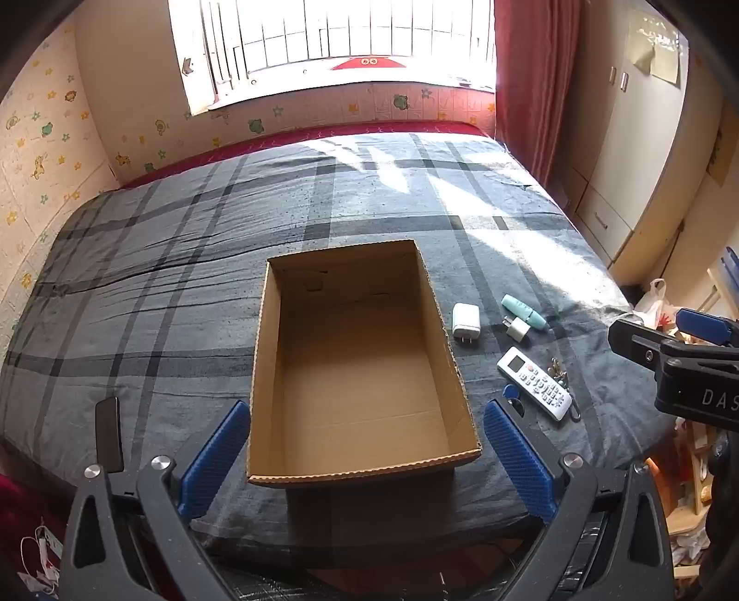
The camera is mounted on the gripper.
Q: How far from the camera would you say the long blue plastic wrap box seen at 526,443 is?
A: I don't see any long blue plastic wrap box in this image.
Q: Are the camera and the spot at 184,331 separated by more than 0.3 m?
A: Yes.
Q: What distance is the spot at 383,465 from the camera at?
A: About 0.326 m.
